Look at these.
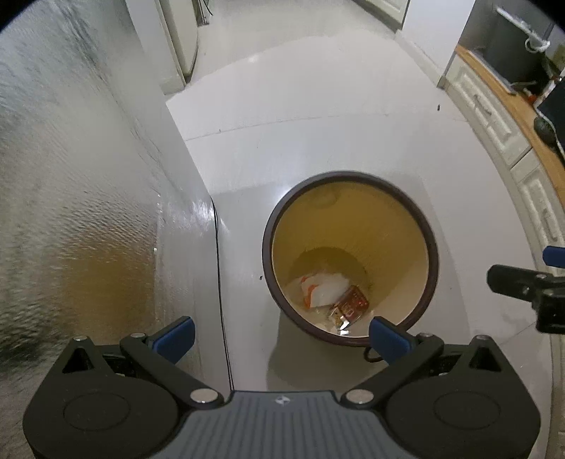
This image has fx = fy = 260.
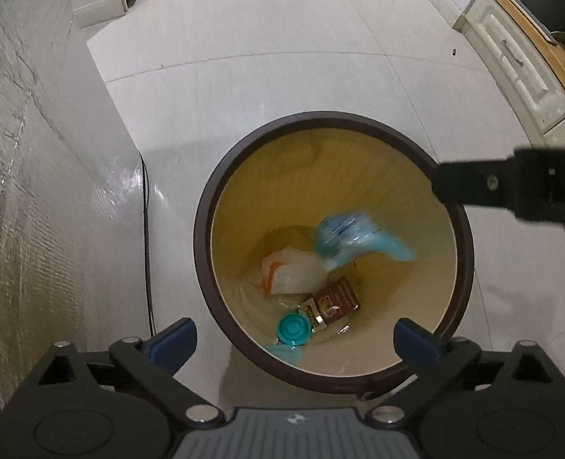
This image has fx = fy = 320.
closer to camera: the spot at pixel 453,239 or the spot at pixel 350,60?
spot at pixel 453,239
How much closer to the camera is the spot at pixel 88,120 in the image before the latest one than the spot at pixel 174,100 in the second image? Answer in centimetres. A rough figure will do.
47
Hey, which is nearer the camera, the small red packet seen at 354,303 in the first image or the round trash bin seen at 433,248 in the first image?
round trash bin
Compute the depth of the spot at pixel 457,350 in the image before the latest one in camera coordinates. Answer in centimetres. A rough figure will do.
8
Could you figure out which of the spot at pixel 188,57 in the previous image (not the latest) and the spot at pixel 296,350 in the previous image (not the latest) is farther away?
spot at pixel 188,57 in the previous image (not the latest)
